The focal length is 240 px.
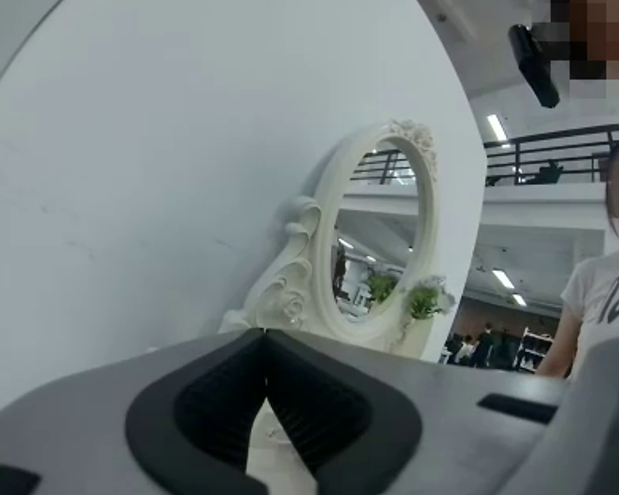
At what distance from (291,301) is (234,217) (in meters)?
0.23

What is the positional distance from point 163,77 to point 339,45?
0.54 meters

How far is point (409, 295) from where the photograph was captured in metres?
0.78

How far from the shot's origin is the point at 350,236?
718 millimetres

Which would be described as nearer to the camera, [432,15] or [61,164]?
[61,164]

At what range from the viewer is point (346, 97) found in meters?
0.64

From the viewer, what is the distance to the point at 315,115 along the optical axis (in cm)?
58.8

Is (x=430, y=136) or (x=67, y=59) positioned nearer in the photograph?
(x=67, y=59)

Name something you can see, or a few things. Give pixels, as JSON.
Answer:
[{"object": "mirror", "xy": [379, 245]}]

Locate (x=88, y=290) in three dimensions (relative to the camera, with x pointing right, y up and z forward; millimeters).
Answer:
(-444, -105, 370)

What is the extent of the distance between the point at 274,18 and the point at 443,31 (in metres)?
4.85

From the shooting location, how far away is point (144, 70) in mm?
350

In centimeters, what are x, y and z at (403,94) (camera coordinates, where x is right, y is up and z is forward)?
(36.7, 54.8, 77.6)

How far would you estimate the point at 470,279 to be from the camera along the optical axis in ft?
17.63

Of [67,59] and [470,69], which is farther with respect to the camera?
[470,69]

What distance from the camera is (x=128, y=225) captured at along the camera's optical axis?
39.9 centimetres

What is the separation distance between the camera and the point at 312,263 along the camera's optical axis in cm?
55.4

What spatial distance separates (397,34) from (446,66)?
17.15 inches
